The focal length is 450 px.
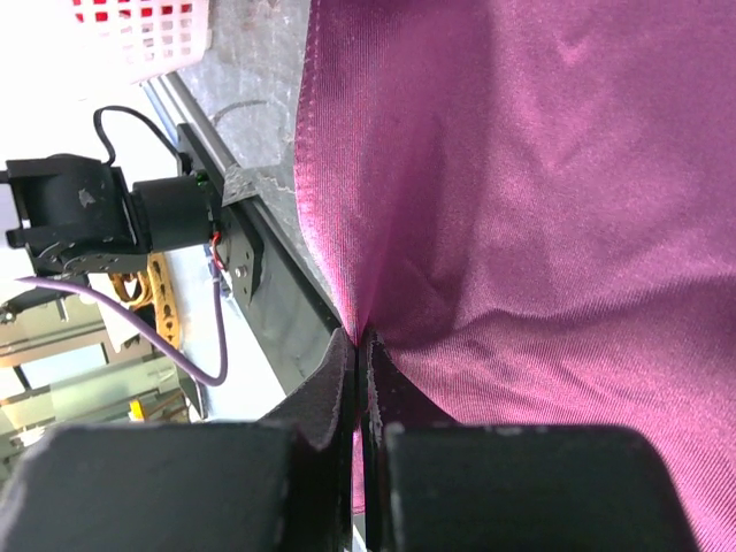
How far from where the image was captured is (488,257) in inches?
5.35

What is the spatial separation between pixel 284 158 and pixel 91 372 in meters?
5.891

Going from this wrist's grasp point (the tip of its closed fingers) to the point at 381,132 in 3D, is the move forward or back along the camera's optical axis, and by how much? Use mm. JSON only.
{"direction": "back", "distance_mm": 24}

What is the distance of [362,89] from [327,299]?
0.173 metres

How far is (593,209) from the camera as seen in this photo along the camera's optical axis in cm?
11.6

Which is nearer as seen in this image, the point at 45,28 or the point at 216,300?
the point at 45,28

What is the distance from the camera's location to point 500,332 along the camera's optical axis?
13.9 cm

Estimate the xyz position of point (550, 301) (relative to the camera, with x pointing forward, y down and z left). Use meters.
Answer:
(0.129, 0.007, -0.053)

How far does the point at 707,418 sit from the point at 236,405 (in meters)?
0.519

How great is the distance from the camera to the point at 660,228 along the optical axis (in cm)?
11.0

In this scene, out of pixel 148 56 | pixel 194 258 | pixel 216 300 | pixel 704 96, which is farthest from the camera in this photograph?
pixel 194 258

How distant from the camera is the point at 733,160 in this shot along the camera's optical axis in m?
0.096

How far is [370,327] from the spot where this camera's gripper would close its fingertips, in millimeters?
13

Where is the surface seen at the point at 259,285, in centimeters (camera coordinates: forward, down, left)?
(36.4, 0.7, 8.6)

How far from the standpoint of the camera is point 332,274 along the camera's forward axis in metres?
0.127

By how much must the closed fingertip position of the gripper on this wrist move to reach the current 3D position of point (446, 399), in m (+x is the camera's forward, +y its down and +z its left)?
(0.003, 0.021, -0.029)

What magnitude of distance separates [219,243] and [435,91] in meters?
0.316

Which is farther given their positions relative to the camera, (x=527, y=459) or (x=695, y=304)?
(x=695, y=304)

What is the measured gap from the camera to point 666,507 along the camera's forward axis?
1.18 inches

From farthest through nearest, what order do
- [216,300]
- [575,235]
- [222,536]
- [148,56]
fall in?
[216,300]
[148,56]
[575,235]
[222,536]

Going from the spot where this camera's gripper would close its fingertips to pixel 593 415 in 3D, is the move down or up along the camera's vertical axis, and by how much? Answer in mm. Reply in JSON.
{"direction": "down", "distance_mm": 22}

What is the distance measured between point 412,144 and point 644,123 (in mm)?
58

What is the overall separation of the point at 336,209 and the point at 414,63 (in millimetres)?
45

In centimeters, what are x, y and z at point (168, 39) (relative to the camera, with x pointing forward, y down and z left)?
(30.7, -16.4, 13.6)

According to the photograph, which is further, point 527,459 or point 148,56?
point 148,56

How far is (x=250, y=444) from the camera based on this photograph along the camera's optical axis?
3.3 centimetres

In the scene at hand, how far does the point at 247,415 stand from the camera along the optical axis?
0.515m
